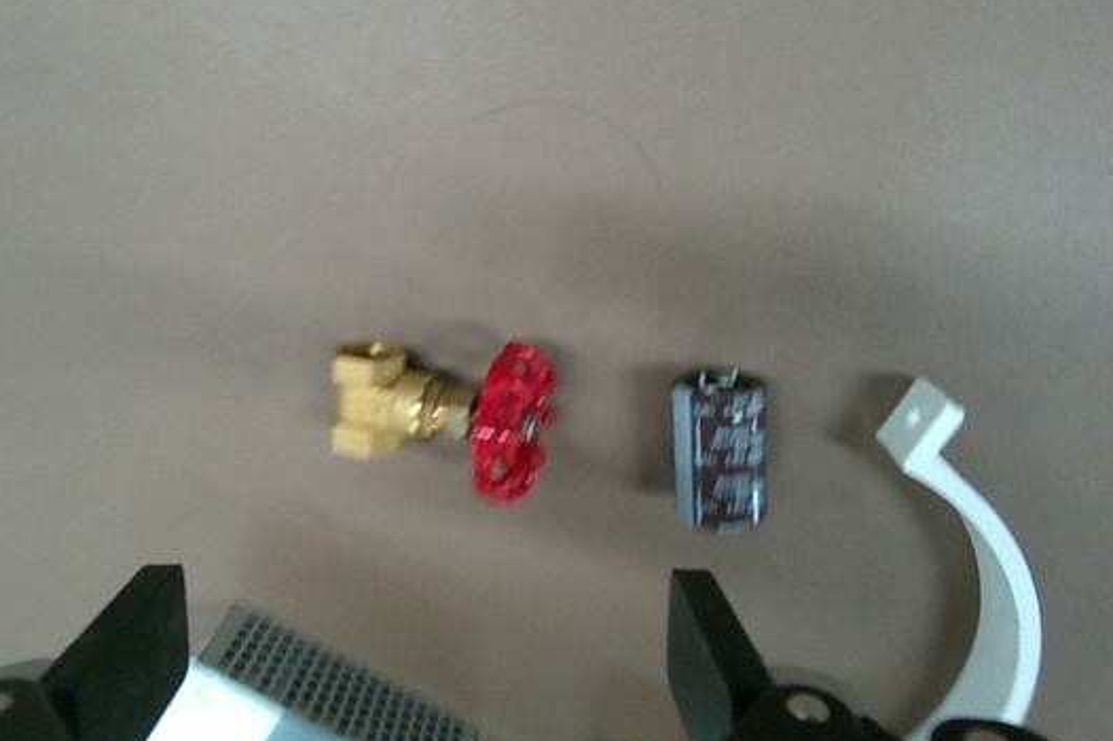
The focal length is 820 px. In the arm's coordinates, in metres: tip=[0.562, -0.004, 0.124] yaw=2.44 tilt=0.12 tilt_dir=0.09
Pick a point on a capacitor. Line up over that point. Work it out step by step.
Capacitor: at (718, 401)
Spot straight below the gripper: (468, 462)
Offset right in the picture ≈ 0.077 m
Offset up in the picture ≈ 0.014 m
Picture right, in the arm's axes = (cos(yaw), sin(yaw)) = (cos(2.44), sin(2.44)) = (-0.764, 0.645)
Picture up, in the arm's axes = (-sin(yaw), cos(yaw)) = (-0.645, -0.764)
Move = offset right × picture right + offset up × picture up = 0.077 × (-0.764, 0.645) + 0.014 × (-0.645, -0.764) = (-0.068, 0.039) m
Goal = tip + move = (0.562, -0.004) + (-0.068, 0.039) = (0.494, 0.035) m
Length of the move = √((-0.068)² + 0.039²) = 0.078 m
Lined up before moving (within 0.02 m)? 0.078 ≥ 0.02, so no
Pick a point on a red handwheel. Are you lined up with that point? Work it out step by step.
Red handwheel: at (511, 416)
Spot straight below the gripper: (468, 462)
Offset right in the picture ≈ 0.013 m
Offset up in the picture ≈ 0.014 m
Picture right, in the arm's axes = (cos(yaw), sin(yaw)) = (cos(2.44), sin(2.44)) = (-0.764, 0.645)
Picture up, in the arm's axes = (-sin(yaw), cos(yaw)) = (-0.645, -0.764)
Move = offset right × picture right + offset up × picture up = 0.013 × (-0.764, 0.645) + 0.014 × (-0.645, -0.764) = (-0.019, -0.002) m
Goal = tip + move = (0.562, -0.004) + (-0.019, -0.002) = (0.543, -0.006) m
Length of the move = √((-0.019)² + (-0.002)²) = 0.019 m
Lined up (within 0.02 m)? 0.019 < 0.02, so yes
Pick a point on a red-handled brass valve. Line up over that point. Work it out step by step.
Red-handled brass valve: at (390, 401)
Spot straight below the gripper: (468, 462)
Offset right in the picture ≈ -0.027 m
Offset up in the picture ≈ 0.013 m
Picture right, in the arm's axes = (cos(yaw), sin(yaw)) = (cos(2.44), sin(2.44)) = (-0.764, 0.645)
Picture up, in the arm's axes = (-sin(yaw), cos(yaw)) = (-0.645, -0.764)
Move = offset right × picture right + offset up × picture up = -0.027 × (-0.764, 0.645) + 0.013 × (-0.645, -0.764) = (0.012, -0.027) m
Goal = tip + move = (0.562, -0.004) + (0.012, -0.027) = (0.574, -0.031) m
Length of the move = √(0.012² + (-0.027)²) = 0.030 m
Lined up before moving (within 0.02 m)? 0.030 ≥ 0.02, so no
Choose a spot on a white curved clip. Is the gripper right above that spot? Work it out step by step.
White curved clip: at (995, 684)
Spot straight below the gripper: (468, 462)
Offset right in the picture ≈ 0.175 m
Offset up in the picture ≈ -0.088 m
Picture right, in the arm's axes = (cos(yaw), sin(yaw)) = (cos(2.44), sin(2.44)) = (-0.764, 0.645)
Picture up, in the arm's axes = (-sin(yaw), cos(yaw)) = (-0.645, -0.764)
Move = offset right × picture right + offset up × picture up = 0.175 × (-0.764, 0.645) + (-0.088) × (-0.645, -0.764) = (-0.077, 0.180) m
Goal = tip + move = (0.562, -0.004) + (-0.077, 0.180) = (0.485, 0.176) m
Length of the move = √((-0.077)² + 0.180²) = 0.196 m
Lined up (within 0.02 m)? 0.196 ≥ 0.02, so no
